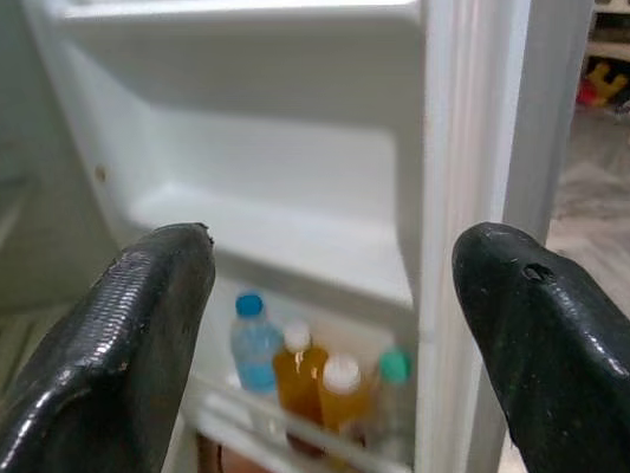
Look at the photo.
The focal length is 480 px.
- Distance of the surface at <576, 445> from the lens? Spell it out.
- Seven centimetres.
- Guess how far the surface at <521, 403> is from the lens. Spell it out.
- Eight centimetres.
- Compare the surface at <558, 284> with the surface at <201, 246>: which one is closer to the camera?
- The surface at <558, 284>.
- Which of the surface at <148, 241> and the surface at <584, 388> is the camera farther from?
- The surface at <148, 241>.
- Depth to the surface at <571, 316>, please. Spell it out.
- Seven centimetres.
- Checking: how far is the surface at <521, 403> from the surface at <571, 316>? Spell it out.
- Two centimetres.
